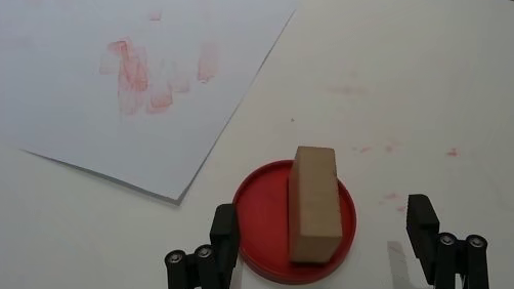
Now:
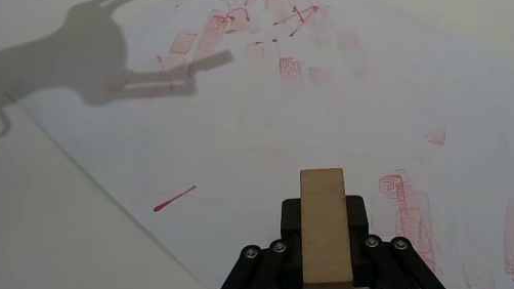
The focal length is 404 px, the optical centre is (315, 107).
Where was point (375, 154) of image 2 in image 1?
[104, 31]
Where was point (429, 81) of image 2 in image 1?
out of view
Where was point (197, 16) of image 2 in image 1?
out of view
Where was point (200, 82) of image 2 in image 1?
out of view
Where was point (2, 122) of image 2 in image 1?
out of view
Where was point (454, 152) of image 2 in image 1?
[165, 22]
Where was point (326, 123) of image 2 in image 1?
[64, 17]
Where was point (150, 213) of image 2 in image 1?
out of view
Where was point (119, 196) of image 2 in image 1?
out of view
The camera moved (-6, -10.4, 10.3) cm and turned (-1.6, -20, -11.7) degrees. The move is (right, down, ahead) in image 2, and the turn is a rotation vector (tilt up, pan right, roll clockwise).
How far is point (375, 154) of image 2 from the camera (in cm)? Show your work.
Match in image 1: (104, 31)
Lens distortion: small
Corrected for the turn = (104, 31) rotated by (1.6, 20, 11.7) degrees = (278, 4)
Shift in y = 4 - 154 = -150 px
Pixels from centre = 4 - 107 = -103 px
Depth = (focal length · move down - pixels from centre · move ahead) / shift = (404 · (-10.4) - (-103) · 10.3) / (-150) = (-4201.6 - (-1060.9)) / (-150) = -3140.7 / (-150) = 20.9 cm
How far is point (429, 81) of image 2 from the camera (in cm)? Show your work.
Match in image 1: out of view, so can't triangulate
Estimated depth ≈ 23.3 cm
